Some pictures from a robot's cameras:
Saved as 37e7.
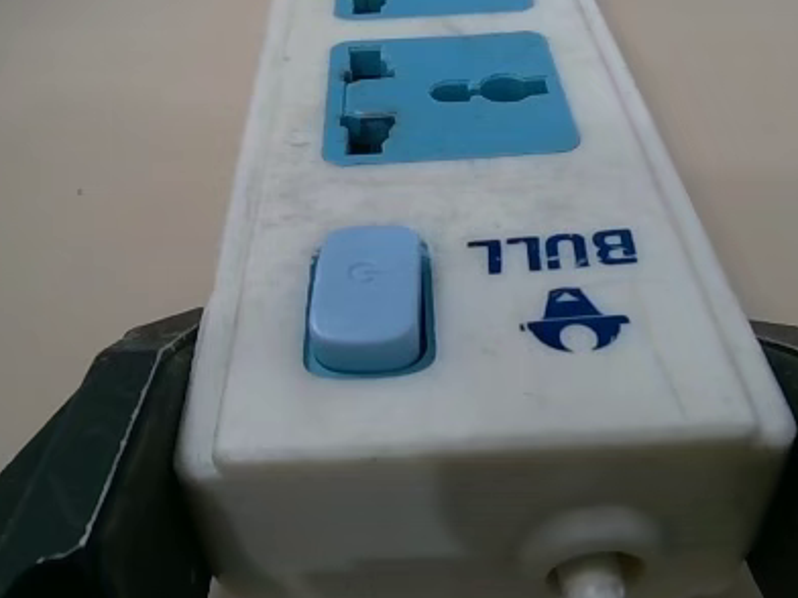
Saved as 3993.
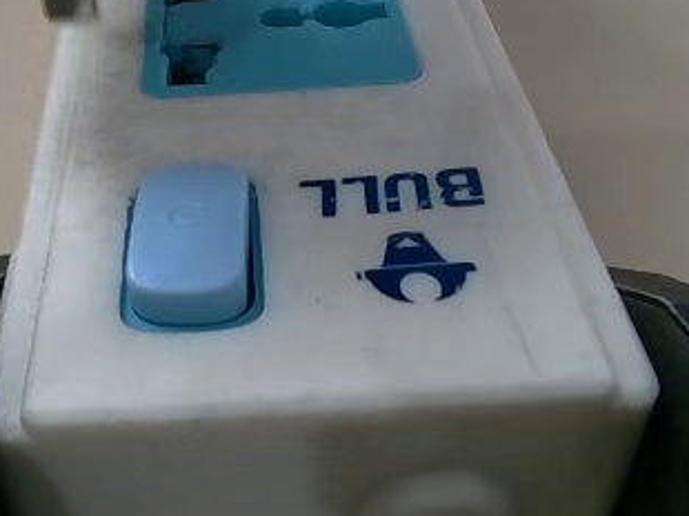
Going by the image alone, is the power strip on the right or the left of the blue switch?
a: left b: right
b
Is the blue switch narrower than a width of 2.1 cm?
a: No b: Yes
b
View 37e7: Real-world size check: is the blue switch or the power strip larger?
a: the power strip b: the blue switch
a
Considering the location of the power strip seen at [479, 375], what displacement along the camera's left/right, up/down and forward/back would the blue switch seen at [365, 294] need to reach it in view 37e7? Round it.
Right by 1 cm, down by 1 cm, back by 0 cm.
